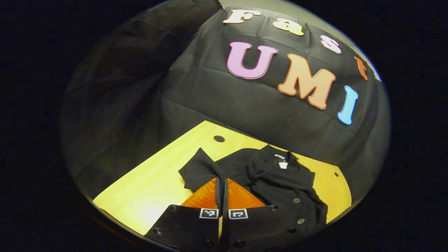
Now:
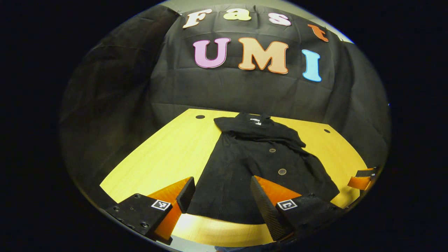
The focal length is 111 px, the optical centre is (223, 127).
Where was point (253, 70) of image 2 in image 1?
[292, 96]
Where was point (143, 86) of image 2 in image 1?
[157, 78]
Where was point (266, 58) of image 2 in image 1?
[310, 86]
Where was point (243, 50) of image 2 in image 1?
[289, 69]
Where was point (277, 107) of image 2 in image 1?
[302, 143]
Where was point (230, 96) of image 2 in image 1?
[256, 118]
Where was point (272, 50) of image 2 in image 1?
[319, 79]
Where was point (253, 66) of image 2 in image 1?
[294, 92]
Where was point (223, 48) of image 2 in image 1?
[266, 59]
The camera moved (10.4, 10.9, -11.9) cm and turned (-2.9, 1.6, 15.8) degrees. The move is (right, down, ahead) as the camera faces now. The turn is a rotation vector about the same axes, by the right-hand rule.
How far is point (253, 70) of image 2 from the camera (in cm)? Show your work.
Same point in image 1: (292, 96)
Lens distortion: too large to triangulate
Depth ≈ 63.8 cm
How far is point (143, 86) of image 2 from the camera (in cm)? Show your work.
Same point in image 1: (157, 78)
Lens distortion: too large to triangulate
Depth ≈ 66.1 cm
